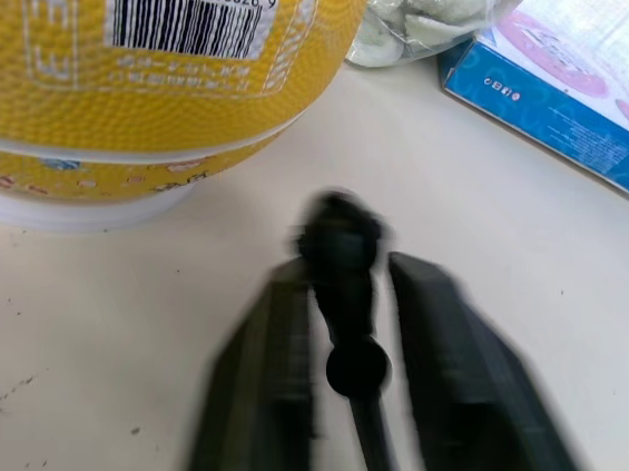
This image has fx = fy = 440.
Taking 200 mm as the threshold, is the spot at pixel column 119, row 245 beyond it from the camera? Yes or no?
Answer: no
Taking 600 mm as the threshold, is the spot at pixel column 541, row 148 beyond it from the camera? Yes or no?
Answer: no
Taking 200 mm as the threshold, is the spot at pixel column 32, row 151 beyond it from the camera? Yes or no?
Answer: no
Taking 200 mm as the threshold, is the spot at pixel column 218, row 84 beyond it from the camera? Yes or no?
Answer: no
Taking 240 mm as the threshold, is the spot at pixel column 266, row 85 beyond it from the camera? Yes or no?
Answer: no
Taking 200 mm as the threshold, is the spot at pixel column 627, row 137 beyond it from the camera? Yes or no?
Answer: yes
